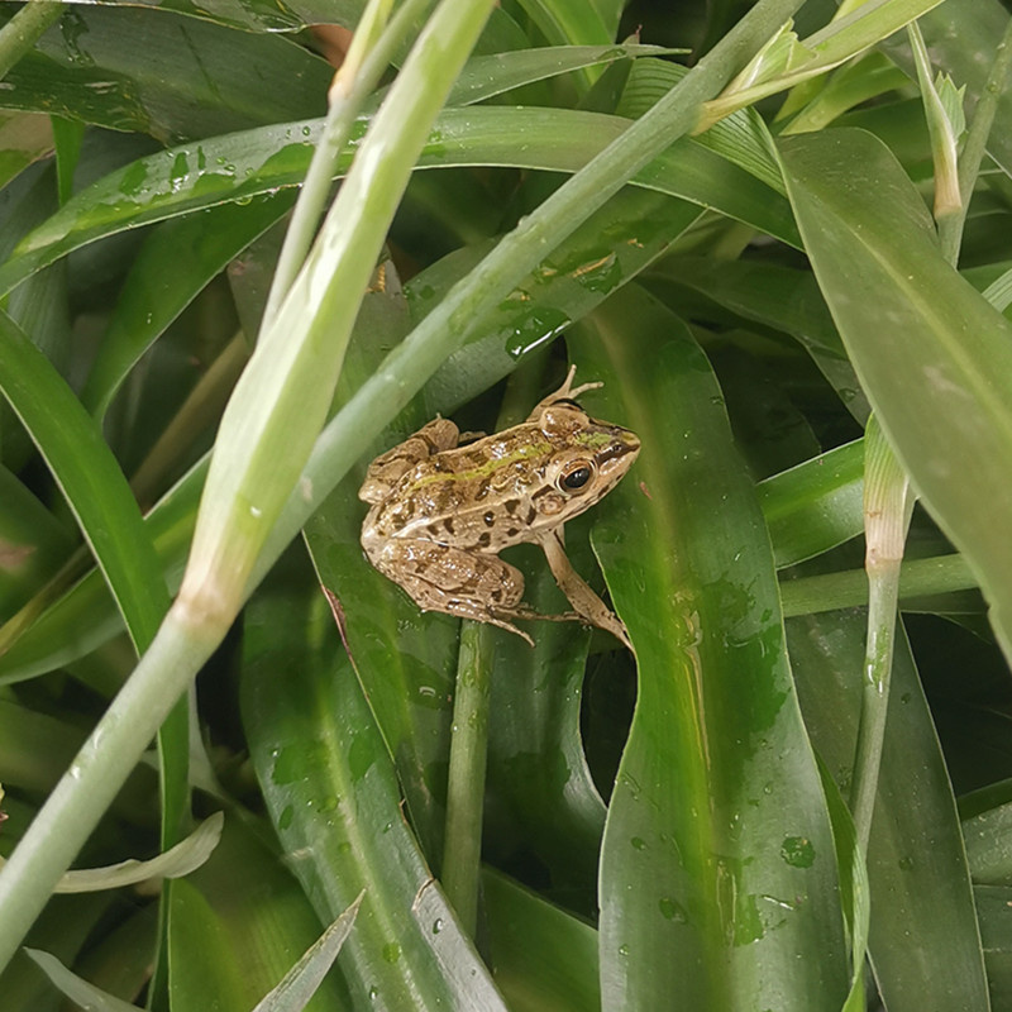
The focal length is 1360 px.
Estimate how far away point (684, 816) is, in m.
0.156
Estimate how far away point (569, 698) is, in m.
0.176
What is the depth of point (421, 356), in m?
0.121
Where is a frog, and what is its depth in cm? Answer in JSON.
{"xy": [495, 510], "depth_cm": 19.8}
